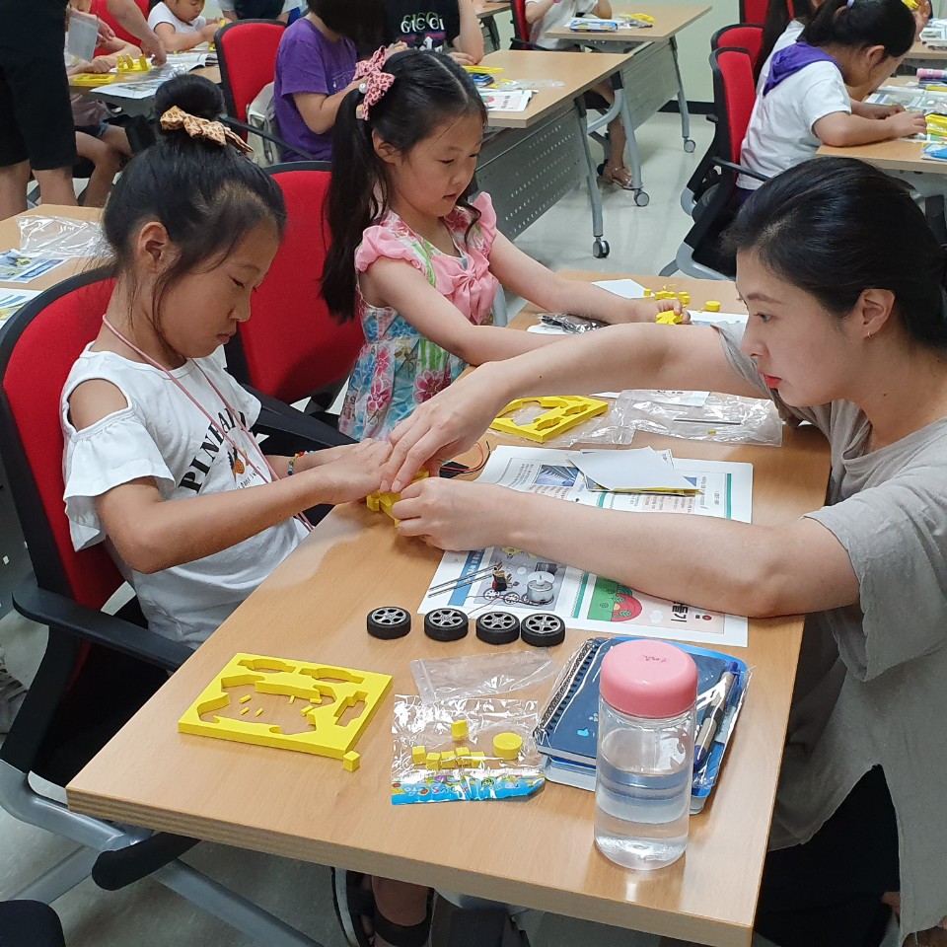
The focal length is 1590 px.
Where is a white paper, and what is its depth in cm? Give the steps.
Position in the image: (581, 585)
Edge pixels: (442, 558), (750, 517)
Apparent size = sqrt((750 - 442)^2 + (558 - 517)^2) = 311 px
Actual size: about 30.4 cm
Distance from the camera = focal length * actual size / apparent size = 1590 * 30.4 / 311 = 155.4 cm
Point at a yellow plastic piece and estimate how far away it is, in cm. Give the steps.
Position in the image: (300, 687)
Edge pixels: (187, 708), (381, 702)
Apparent size = sqrt((381 - 187)^2 + (708 - 702)^2) = 194 px
Actual size: about 16.8 cm
Distance from the camera = focal length * actual size / apparent size = 1590 * 16.8 / 194 = 137.7 cm
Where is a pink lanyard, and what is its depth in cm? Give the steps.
Position in the image: (210, 416)
Edge pixels: (104, 316), (311, 523)
Apparent size = sqrt((311 - 104)^2 + (523 - 316)^2) = 293 px
Actual size: about 33.8 cm
Distance from the camera = focal length * actual size / apparent size = 1590 * 33.8 / 293 = 183.4 cm
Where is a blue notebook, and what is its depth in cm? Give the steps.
Position in the image: (581, 716)
Edge pixels: (536, 728), (745, 694)
Apparent size = sqrt((745 - 536)^2 + (728 - 694)^2) = 212 px
Actual size: about 17.8 cm
Distance from the camera = focal length * actual size / apparent size = 1590 * 17.8 / 212 = 133.5 cm
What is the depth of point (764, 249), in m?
1.582
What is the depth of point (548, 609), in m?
1.505
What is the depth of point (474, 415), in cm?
175.4
